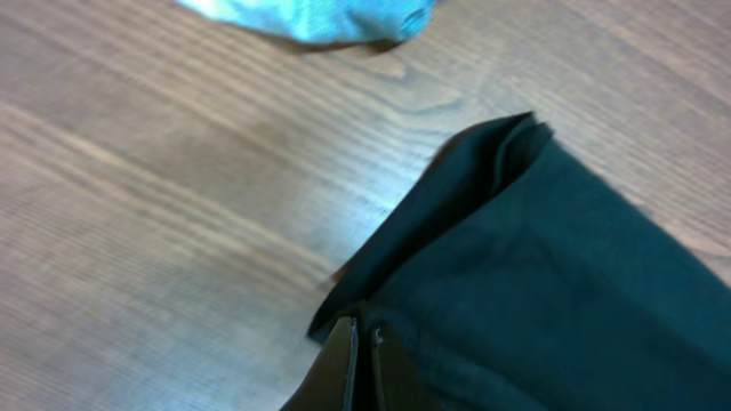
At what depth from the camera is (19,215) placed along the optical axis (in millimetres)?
191

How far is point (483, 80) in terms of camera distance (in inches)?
8.99

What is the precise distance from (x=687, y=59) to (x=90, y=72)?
37.0 cm

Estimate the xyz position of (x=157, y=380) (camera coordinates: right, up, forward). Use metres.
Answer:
(-0.113, -0.094, 0.198)

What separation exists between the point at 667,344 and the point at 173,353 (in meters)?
0.290

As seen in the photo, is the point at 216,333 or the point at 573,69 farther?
the point at 573,69

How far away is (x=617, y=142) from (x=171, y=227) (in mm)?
277

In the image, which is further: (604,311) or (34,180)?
(604,311)

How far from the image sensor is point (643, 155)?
242 mm

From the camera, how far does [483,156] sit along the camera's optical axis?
21.5 cm

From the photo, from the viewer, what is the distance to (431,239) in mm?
205

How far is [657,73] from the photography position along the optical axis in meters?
0.245

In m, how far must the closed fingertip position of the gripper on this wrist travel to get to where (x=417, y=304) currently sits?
0.112

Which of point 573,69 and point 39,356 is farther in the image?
point 573,69

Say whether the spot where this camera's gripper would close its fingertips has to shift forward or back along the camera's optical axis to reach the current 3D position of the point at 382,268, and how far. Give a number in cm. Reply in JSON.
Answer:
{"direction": "forward", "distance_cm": 11.3}

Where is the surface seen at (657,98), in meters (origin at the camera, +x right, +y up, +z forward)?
(0.194, 0.072, 0.245)

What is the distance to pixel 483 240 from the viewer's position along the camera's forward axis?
0.204m

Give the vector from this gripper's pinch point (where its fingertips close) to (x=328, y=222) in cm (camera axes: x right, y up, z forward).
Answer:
(-2.1, 2.5, 11.8)

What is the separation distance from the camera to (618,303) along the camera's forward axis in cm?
21.6

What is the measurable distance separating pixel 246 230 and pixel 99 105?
10.2cm

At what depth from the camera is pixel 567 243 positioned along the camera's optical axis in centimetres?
21.1

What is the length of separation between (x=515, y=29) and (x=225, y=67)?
178mm

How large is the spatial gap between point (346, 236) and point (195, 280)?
0.086 meters

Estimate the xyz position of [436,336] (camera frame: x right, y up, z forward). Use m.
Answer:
(0.038, -0.071, 0.202)

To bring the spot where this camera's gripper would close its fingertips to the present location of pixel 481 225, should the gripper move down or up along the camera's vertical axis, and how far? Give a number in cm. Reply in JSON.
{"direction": "up", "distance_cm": 2.3}
